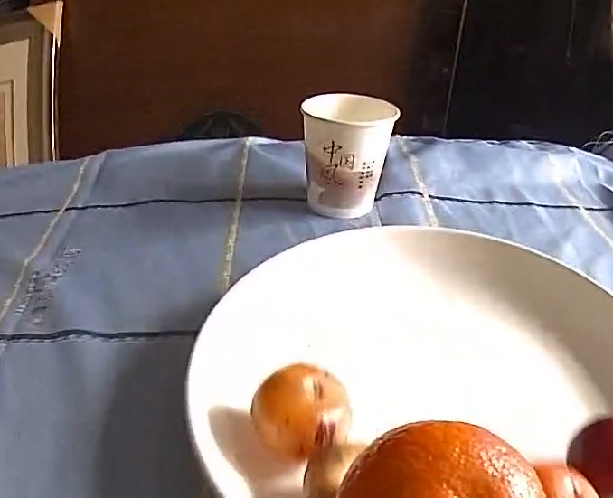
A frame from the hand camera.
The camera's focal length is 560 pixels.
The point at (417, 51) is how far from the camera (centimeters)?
117.9 centimeters
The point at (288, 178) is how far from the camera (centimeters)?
48.8 centimeters
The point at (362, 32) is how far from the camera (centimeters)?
116.1 centimeters
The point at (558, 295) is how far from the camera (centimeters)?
32.3 centimeters
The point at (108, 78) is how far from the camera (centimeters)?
114.6 centimeters
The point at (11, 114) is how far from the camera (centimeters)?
108.3 centimeters
